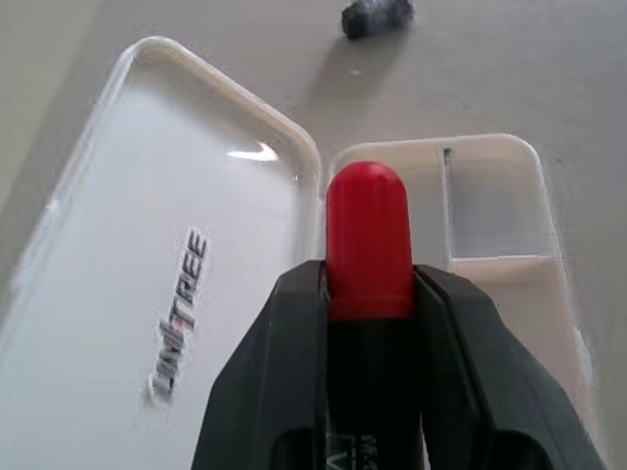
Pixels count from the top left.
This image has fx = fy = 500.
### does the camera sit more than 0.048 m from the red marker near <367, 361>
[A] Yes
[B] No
[A] Yes

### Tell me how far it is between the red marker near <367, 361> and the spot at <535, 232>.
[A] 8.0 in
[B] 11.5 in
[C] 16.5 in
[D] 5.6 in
[D] 5.6 in

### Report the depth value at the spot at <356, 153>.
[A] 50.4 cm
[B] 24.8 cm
[B] 24.8 cm

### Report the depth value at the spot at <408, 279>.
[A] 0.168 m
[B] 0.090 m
[B] 0.090 m

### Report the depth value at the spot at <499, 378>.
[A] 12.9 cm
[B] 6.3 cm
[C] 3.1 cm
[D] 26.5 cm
[B] 6.3 cm

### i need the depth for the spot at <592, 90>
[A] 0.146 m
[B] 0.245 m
[B] 0.245 m

